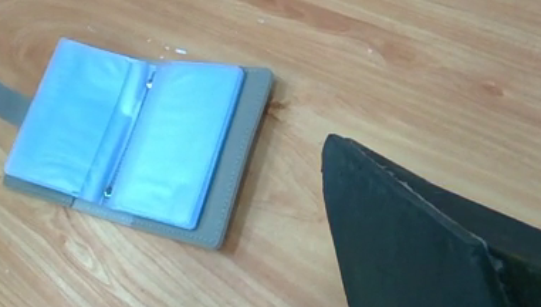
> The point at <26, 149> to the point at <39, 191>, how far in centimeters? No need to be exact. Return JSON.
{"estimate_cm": 3}
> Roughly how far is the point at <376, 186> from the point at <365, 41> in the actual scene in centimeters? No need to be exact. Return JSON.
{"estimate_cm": 24}
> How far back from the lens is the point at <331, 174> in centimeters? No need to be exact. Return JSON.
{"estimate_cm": 15}
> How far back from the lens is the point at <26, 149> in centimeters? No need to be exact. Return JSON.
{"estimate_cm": 35}
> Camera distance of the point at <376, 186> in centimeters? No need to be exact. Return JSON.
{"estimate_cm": 12}
